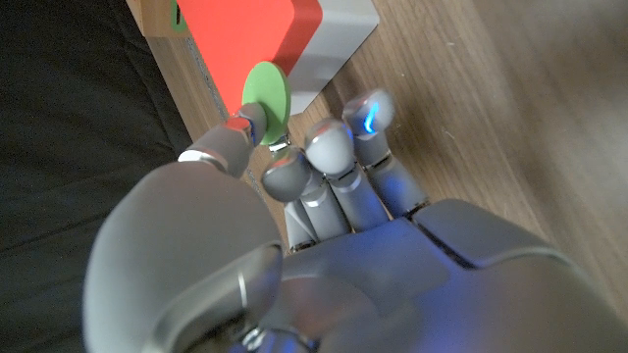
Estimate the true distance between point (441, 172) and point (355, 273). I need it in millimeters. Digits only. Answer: 125
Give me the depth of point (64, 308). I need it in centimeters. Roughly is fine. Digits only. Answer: 46
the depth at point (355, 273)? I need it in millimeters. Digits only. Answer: 70
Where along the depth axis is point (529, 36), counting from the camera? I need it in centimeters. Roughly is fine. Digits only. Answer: 11
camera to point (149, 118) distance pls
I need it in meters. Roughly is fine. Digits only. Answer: 0.60
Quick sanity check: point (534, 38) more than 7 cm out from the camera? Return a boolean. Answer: True
